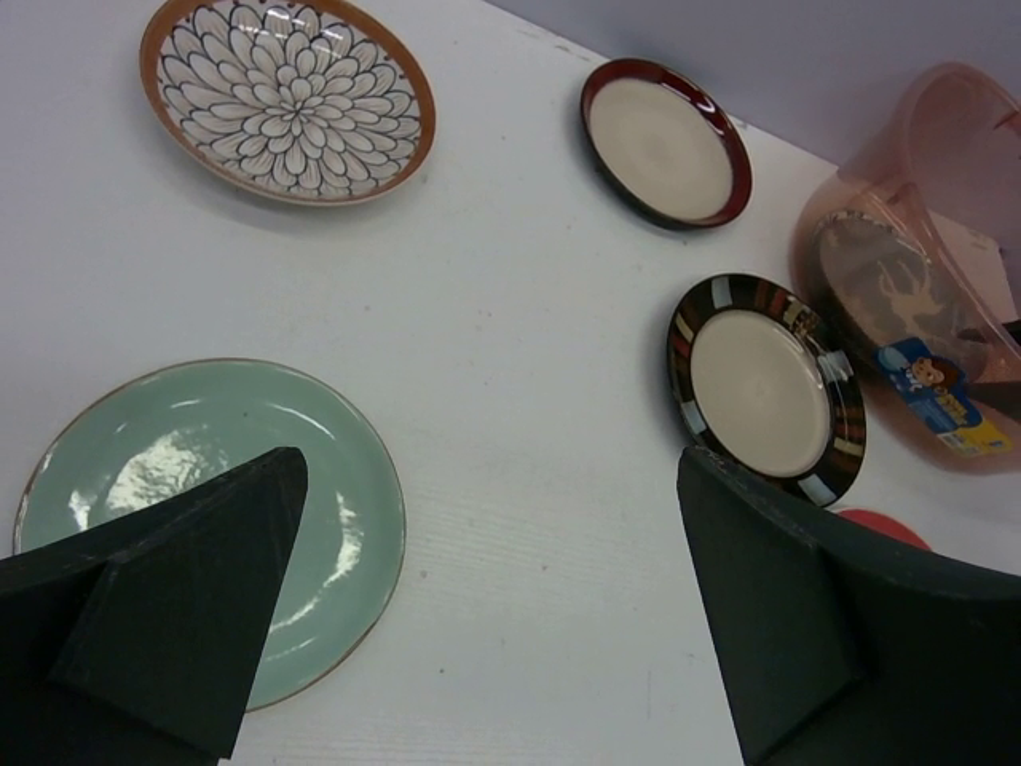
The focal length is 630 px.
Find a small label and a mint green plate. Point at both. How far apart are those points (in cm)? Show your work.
Small label: pixel (927, 379), depth ≈ 54.7 cm
Mint green plate: pixel (168, 431), depth ≈ 35.7 cm
Offset across the image ≈ 56.7 cm
Depth offset = 54.7 - 35.7 = 19.0 cm
Total distance = sqrt(offset across the image^2 + depth offset^2) = sqrt(56.7^2 + 19.0^2) = 59.8 cm
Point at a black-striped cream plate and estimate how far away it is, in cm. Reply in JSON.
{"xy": [763, 383], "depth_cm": 56.3}
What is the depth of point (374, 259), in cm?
45.7
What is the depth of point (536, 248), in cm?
52.0
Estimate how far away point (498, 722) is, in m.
0.382
